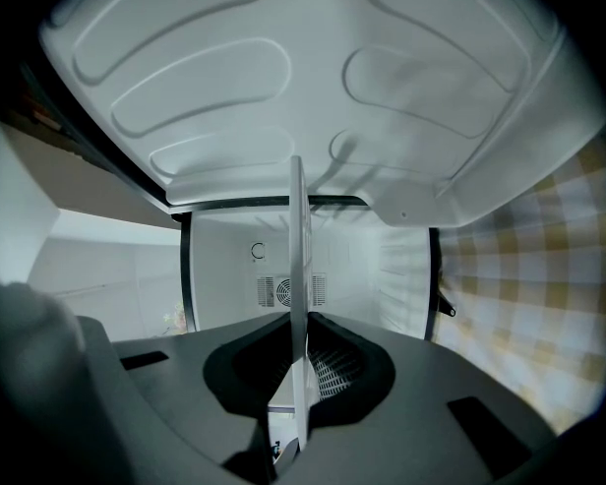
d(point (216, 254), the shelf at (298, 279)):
236 mm.
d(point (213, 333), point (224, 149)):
132 mm.
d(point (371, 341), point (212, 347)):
74 mm.
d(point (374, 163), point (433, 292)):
256 mm.
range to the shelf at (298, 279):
96 mm.
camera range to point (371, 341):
62 mm.
